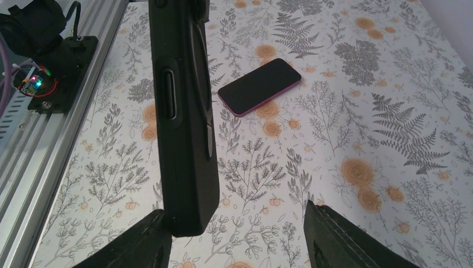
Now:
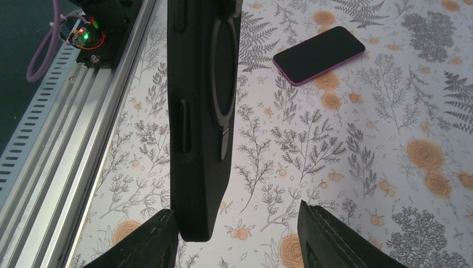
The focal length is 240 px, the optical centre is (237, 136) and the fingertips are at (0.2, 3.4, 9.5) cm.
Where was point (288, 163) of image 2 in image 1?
[232, 192]
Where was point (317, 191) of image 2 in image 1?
[259, 217]
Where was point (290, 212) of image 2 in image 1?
[234, 240]
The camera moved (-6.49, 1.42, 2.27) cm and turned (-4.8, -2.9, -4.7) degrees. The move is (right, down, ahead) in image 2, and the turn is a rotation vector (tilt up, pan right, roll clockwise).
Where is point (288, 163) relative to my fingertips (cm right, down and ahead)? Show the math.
Match in image 1: (232, 192)
Lens distortion: small
Corrected for the turn = (232, 192) rotated by (4.8, 2.9, 4.7) degrees = (240, 171)
Disparity in x = 240 − 288 = -48 px
Pixels from centre = 240 − 237 = 3 px
Depth = (focal length × move right − pixels from centre × move ahead) / disparity = (240 × (-6.49) − 3 × 2.27) / (-48) = (-1557.6 − 6.81) / (-48) = -1564.41 / (-48) = 32.6 cm
Right of the camera = (x − centre x) × depth / focal length = (288 − 237) × 32.6 / 240 = 6.9 cm
Down from the camera = (y − centre y) × depth / focal length = (163 − 136) × 32.6 / 240 = 3.7 cm
From the fingertips = (right, down, depth) − fingertips = (6.9, 3.7, 32.6) − (0.2, 3.4, 9.5) = (6.7, 0.3, 23.1) cm
Would the fingertips close on that exact spot? no
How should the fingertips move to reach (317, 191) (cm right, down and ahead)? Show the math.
Match in image 1: (259, 217)
Lens distortion: small
Corrected for the turn = (259, 217) rotated by (4.8, 2.9, 4.7) degrees = (265, 198)
Disparity in x = 265 − 317 = -52 px
Pixels from centre = 265 − 237 = 28 px
Depth = (focal length × move right − pixels from centre × move ahead) / disparity = (240 × (-6.49) − 28 × 2.27) / (-52) = (-1557.6 − 63.56) / (-52) = -1621.16 / (-52) = 31.2 cm
Right of the camera = (x − centre x) × depth / focal length = (317 − 237) × 31.2 / 240 = 10.4 cm
Down from the camera = (y − centre y) × depth / focal length = (191 − 136) × 31.2 / 240 = 7.2 cm
From the fingertips = (right, down, depth) − fingertips = (10.4, 7.2, 31.2) − (0.2, 3.4, 9.5) = (10.2, 3.8, 21.7) cm
Would the fingertips close on that exact spot? no
